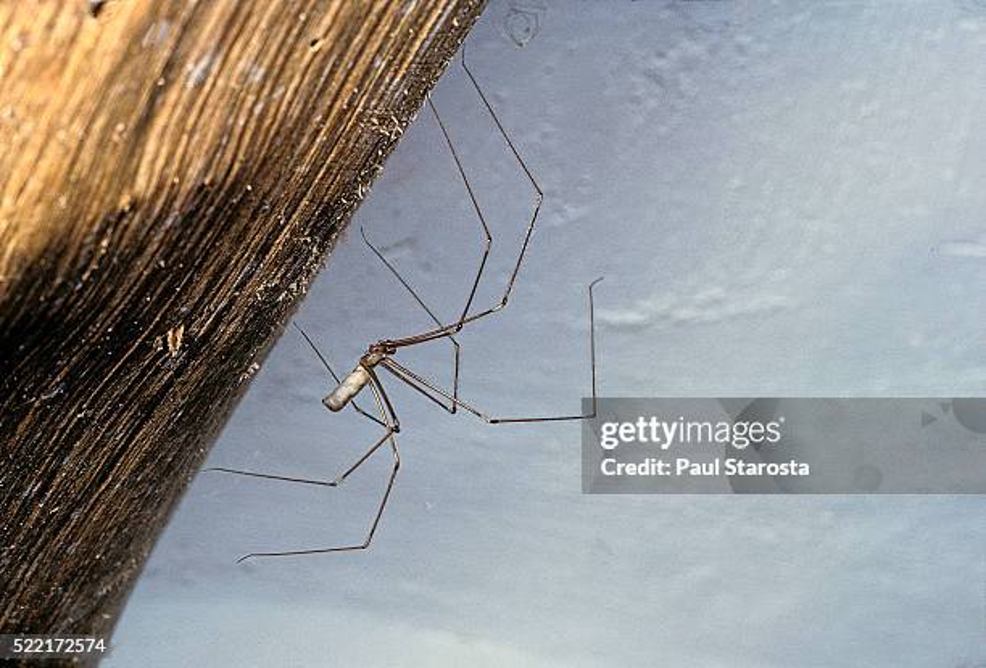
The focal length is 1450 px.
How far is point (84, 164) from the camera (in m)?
0.09
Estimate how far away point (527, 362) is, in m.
0.14
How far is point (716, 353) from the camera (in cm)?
14.3
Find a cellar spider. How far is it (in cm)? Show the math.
Position in the image: (410, 377)
Edges: (308, 551), (526, 164)
Size in the image = √((526 − 308)² + (551 − 164)²) = 444 px
Physical size ≈ 4.2 cm
Distance = focal length × physical size / size in the image = 1450 × 4.2 / 444 = 13.7 cm
